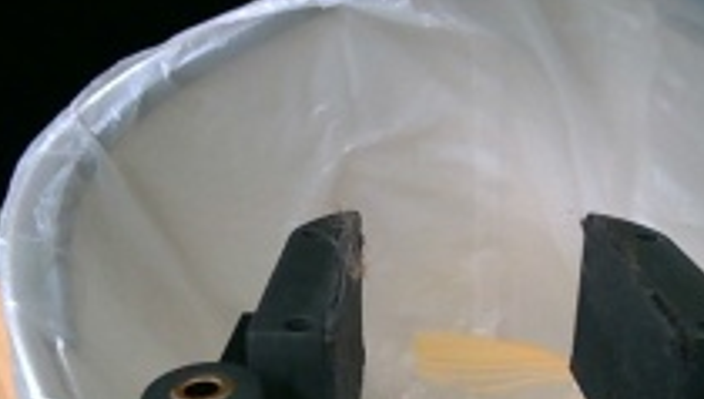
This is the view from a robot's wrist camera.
Locate a yellow scrap and estimate the distance from the camera (cm). Answer in JSON.

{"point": [491, 360], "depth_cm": 34.7}

How far away does point (450, 249) sit from the point where this was shot in cm? Answer in JSON.

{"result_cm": 32.2}

Depth reading at point (434, 62) in cm? Answer in JSON.

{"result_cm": 25.7}

